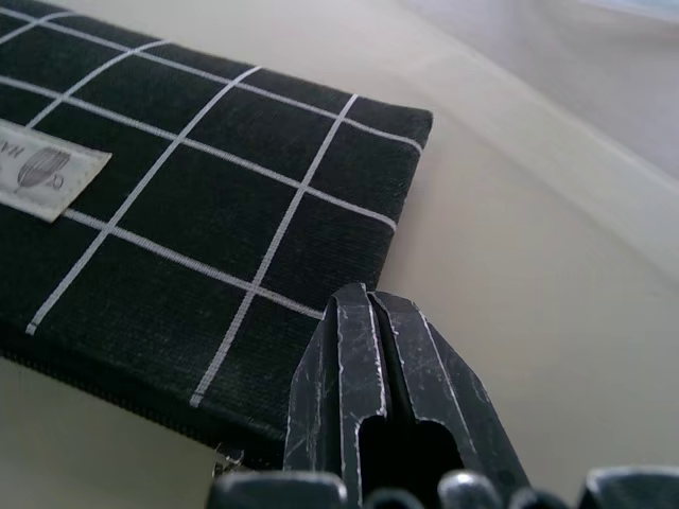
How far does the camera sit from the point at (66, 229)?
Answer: 11.2 centimetres.
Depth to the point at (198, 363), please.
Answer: 9.4 centimetres.
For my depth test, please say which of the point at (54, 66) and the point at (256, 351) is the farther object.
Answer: The point at (54, 66).
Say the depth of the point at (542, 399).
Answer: 10.9 centimetres.
